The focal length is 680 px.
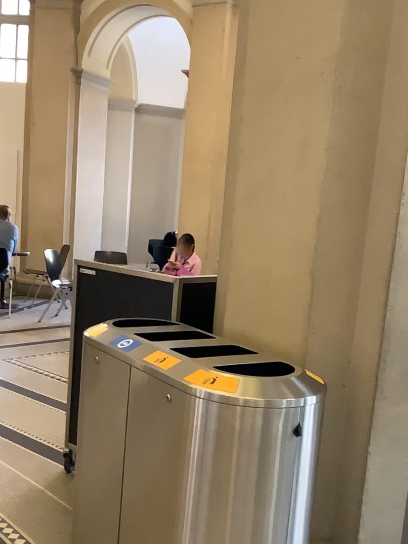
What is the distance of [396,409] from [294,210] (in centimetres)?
83

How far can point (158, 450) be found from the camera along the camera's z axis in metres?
2.18

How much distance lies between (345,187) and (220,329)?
1.03 metres

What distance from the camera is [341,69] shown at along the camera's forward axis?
7.94ft

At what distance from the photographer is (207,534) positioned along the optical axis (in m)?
2.05

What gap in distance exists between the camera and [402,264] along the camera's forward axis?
7.77ft

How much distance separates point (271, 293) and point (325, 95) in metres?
0.77

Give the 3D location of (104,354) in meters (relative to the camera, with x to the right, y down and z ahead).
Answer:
(-0.37, 0.31, 2.52)

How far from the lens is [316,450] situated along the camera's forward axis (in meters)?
2.60

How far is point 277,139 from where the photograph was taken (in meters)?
2.68

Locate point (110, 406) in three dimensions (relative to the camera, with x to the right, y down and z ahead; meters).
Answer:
(-0.34, 0.49, 2.49)

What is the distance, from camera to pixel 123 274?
3.47 metres

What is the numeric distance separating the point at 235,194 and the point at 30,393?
2.81 m

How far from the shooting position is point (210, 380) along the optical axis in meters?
2.11

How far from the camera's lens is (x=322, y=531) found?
2.65 meters

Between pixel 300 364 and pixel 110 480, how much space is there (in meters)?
0.84

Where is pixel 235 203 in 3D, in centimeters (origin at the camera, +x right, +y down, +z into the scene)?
(13, -28, 287)
